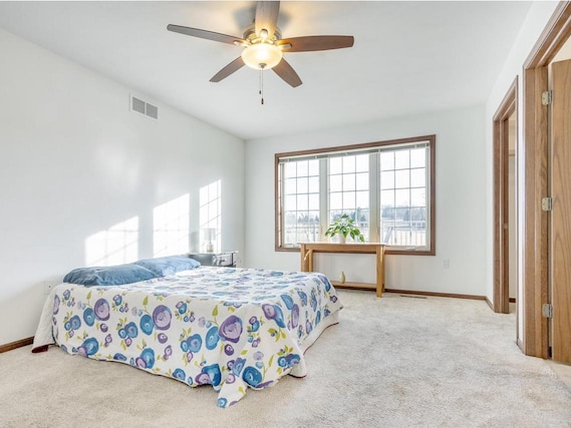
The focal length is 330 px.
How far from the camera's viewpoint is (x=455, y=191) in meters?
4.43

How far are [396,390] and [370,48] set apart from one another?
8.58 ft

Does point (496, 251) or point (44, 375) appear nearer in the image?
point (44, 375)

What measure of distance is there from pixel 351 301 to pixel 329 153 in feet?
7.57

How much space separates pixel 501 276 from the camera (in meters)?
3.63

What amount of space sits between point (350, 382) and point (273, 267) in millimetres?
3609

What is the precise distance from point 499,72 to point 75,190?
167 inches

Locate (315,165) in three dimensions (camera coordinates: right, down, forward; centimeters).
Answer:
(49, -78, 544)

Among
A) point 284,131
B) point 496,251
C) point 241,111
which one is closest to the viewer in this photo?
point 496,251

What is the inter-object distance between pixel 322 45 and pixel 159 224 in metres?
2.80

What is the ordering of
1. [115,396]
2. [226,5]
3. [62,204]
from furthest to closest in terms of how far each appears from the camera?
[62,204] → [226,5] → [115,396]

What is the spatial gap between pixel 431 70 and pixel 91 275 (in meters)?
3.60

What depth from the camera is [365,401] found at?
183 centimetres

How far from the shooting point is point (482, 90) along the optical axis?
3.80m

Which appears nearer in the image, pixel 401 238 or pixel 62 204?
pixel 62 204

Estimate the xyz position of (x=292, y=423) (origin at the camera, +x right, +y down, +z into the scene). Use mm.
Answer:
(35, 1021, 1631)

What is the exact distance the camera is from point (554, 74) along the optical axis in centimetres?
232

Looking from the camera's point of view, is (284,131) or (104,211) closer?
(104,211)

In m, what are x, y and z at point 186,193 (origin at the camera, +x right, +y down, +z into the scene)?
(-1.33, -0.27, 4.49)

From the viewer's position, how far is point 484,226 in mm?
4246

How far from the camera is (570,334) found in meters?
2.26

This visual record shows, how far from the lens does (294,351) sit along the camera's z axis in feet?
6.69

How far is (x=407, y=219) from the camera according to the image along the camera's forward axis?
15.6 ft
